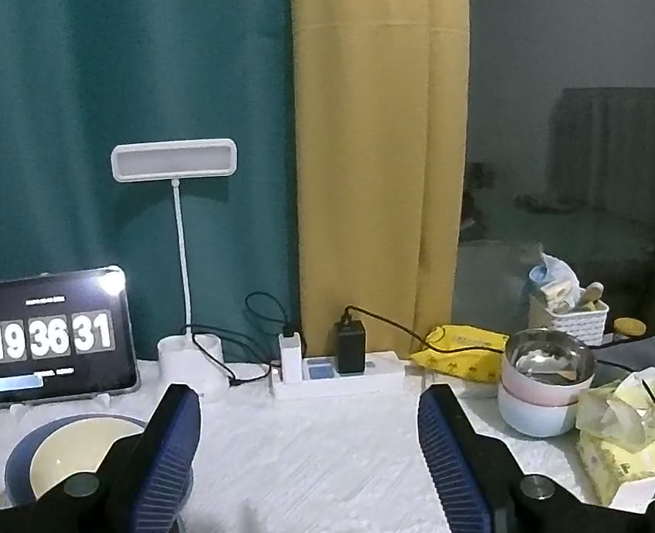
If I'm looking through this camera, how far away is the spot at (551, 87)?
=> Maybe 965 millimetres.
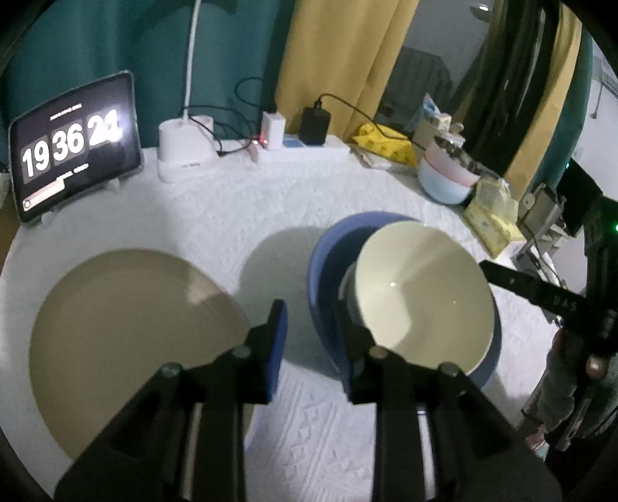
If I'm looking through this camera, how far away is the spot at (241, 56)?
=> Maybe 297 millimetres.
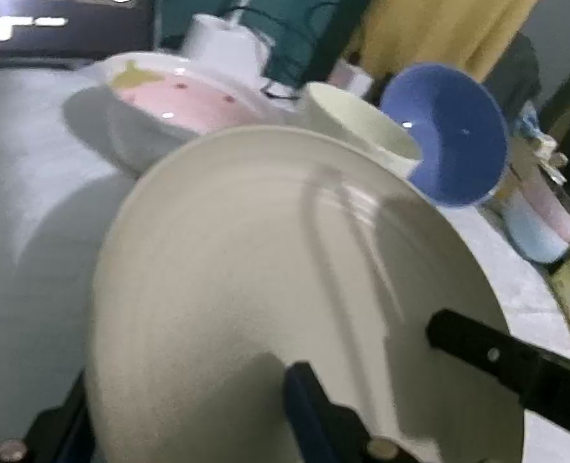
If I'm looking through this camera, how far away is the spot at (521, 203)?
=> Maybe 486 millimetres.
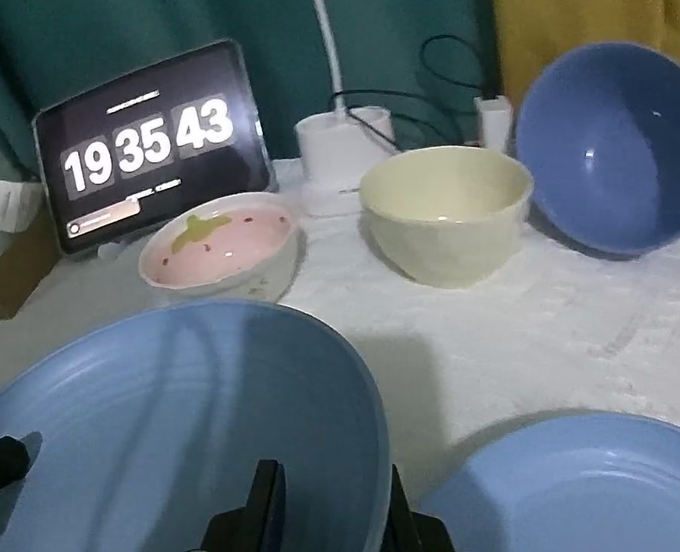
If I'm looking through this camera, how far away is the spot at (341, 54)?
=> Maybe 430 millimetres.
